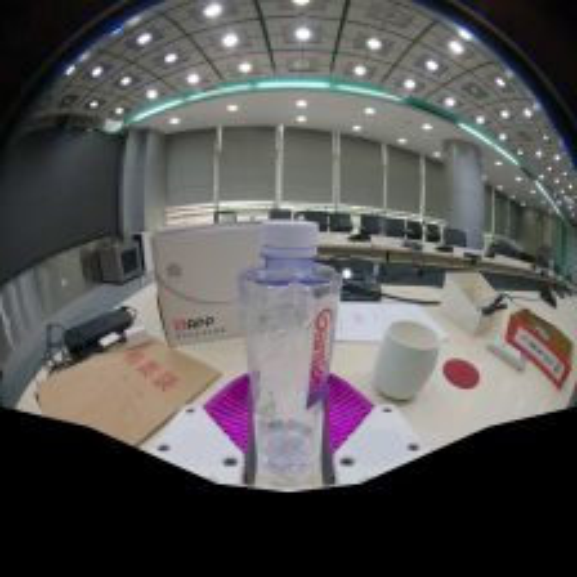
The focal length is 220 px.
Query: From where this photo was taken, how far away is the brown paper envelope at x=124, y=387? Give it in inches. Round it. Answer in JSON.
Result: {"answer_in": 10}
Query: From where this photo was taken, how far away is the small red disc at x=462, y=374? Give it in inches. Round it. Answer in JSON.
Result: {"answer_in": 12}
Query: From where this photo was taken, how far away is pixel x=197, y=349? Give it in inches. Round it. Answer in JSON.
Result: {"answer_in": 16}
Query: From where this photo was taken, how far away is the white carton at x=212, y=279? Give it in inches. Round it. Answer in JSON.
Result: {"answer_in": 15}
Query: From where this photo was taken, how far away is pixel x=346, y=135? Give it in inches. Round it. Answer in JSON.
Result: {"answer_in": 174}
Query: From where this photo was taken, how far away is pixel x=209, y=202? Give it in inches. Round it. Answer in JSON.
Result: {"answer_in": 181}
